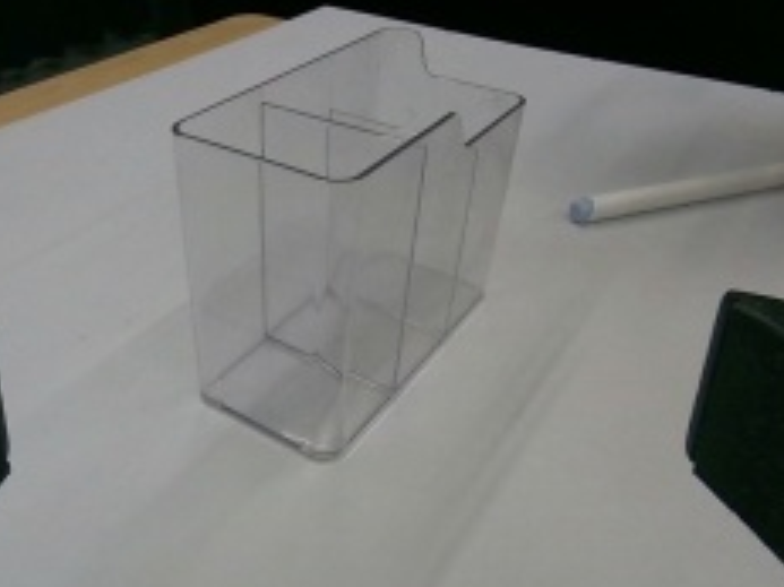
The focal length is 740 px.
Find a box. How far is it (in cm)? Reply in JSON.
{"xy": [347, 252], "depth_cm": 19.8}
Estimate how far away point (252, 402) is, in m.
0.257
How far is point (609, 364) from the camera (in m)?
0.289
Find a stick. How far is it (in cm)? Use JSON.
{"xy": [690, 191], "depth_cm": 38.4}
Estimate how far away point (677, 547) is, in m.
0.219
